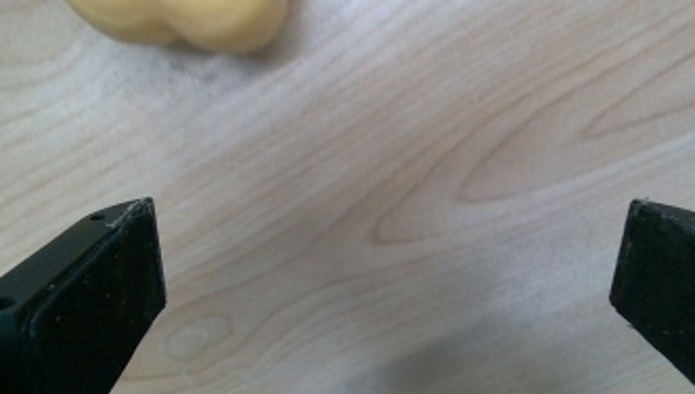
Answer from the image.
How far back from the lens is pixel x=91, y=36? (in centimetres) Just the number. 12.9
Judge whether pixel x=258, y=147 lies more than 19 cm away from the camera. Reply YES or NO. NO
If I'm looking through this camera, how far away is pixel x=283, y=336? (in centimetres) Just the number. 14.7
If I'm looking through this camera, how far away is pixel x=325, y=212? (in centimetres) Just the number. 13.7
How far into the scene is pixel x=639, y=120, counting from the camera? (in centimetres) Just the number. 13.0
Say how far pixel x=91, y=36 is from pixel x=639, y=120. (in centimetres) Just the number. 15.8
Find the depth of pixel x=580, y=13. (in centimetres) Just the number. 12.5
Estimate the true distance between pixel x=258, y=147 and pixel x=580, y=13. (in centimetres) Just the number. 9.7
